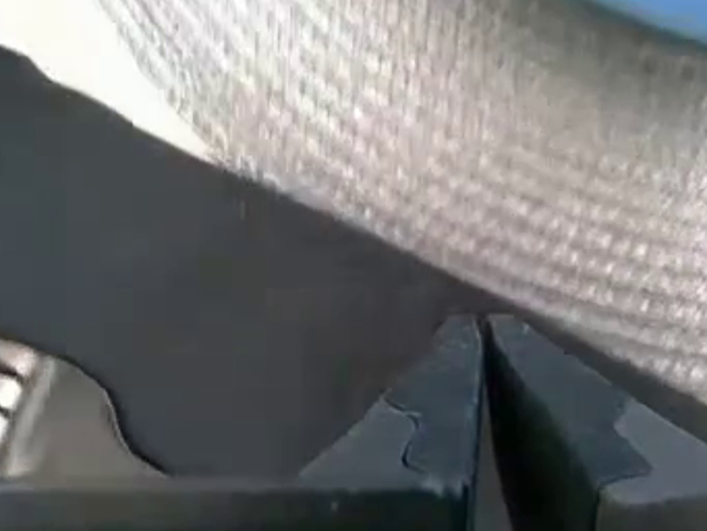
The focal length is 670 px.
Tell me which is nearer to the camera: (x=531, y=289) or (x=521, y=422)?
(x=521, y=422)

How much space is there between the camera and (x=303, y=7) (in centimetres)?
15.2

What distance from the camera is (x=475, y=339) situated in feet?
0.311

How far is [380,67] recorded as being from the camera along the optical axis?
0.491ft

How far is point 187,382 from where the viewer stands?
0.141 meters

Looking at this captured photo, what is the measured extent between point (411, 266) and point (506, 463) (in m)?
0.070

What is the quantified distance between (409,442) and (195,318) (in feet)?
0.288

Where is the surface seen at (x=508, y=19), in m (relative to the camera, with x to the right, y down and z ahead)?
(0.035, -0.055, 0.146)

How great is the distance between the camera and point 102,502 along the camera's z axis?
0.035 metres

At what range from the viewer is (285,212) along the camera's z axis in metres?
0.148

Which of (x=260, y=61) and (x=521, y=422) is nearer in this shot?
(x=521, y=422)

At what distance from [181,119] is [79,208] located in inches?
1.17

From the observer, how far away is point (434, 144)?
147 millimetres

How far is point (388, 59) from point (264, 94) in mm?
29

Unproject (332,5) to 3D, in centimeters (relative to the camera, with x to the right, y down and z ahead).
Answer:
(-0.5, -5.9, 15.2)

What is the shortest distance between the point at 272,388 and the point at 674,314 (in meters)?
0.086

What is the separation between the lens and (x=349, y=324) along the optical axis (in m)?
0.139

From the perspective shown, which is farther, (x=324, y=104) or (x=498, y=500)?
(x=324, y=104)

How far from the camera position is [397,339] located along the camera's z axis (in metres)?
0.135

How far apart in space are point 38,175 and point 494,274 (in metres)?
0.104

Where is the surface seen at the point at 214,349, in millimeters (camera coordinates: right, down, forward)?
(-28, 17, 142)
